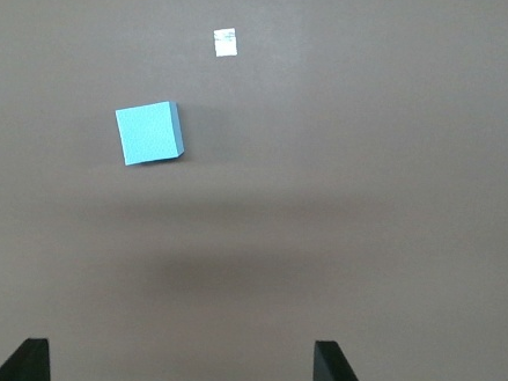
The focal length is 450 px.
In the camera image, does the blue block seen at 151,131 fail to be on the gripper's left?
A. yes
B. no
B. no
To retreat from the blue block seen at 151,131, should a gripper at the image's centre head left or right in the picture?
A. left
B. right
B. right
